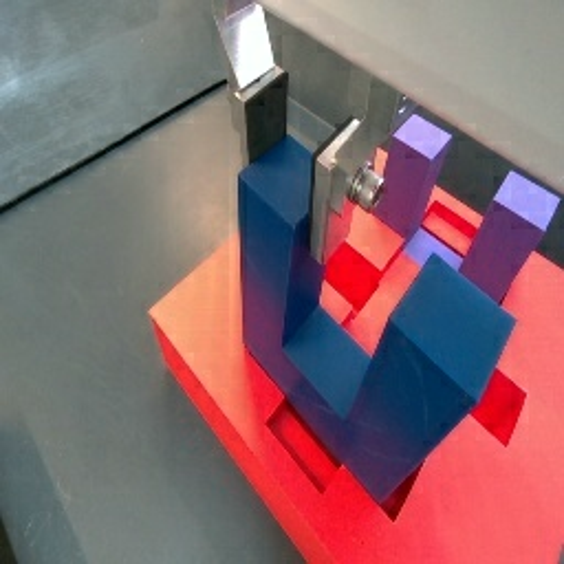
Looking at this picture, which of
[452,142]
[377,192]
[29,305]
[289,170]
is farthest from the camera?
[452,142]

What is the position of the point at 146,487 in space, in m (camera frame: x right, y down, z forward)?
(-0.084, 0.101, 0.222)

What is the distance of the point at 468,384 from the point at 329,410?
0.077 meters

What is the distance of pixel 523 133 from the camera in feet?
0.199

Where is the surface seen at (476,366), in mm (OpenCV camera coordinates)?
(61, 19, 104)

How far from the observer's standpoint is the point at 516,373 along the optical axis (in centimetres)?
21.0

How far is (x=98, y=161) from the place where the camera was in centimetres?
38.3

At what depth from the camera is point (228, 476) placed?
0.745 ft

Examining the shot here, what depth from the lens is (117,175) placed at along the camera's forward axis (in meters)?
0.372

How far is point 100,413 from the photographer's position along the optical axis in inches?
9.64

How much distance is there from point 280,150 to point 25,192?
0.324 metres

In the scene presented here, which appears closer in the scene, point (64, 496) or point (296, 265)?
point (296, 265)

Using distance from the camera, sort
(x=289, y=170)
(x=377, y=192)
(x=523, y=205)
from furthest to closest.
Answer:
(x=523, y=205) → (x=289, y=170) → (x=377, y=192)

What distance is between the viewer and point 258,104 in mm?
131

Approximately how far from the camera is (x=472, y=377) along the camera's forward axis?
0.334 ft

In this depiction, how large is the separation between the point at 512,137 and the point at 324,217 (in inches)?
2.59

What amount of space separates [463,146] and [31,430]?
1.361 ft

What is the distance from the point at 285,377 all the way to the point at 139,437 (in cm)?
11.9

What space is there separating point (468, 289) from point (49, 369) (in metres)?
0.282

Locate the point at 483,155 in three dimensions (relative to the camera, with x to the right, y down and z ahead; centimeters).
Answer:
(20.3, -9.3, 33.3)

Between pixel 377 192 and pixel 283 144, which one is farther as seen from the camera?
pixel 283 144

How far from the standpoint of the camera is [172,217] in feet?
1.128

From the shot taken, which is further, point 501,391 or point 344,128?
point 501,391
